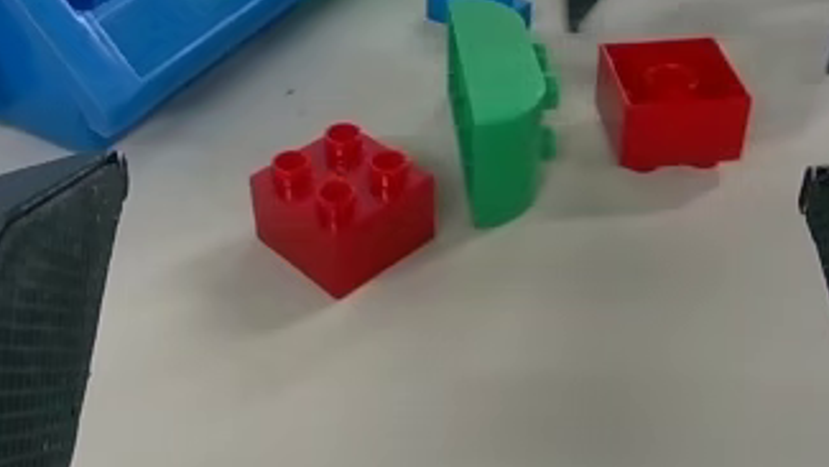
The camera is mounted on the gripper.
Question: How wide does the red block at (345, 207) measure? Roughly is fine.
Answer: 4 cm.

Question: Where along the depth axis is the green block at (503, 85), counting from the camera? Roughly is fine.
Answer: 24 cm.

